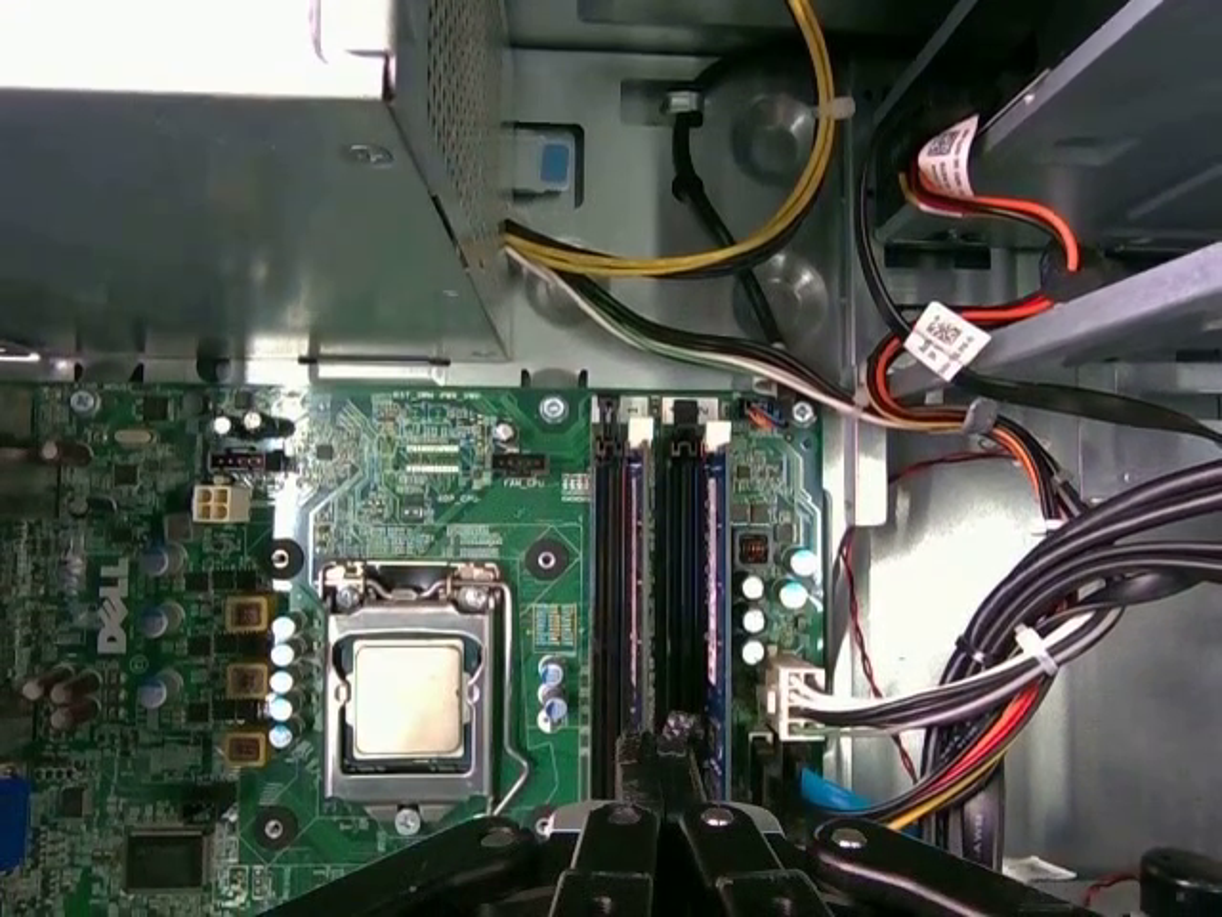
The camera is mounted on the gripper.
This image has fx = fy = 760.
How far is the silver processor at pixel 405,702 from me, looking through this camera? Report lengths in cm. 20.8 cm
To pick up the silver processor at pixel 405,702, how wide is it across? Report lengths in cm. 3.1 cm
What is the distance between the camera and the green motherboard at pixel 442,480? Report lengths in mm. 218 mm
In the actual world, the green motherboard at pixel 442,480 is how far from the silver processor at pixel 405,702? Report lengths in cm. 6.2 cm
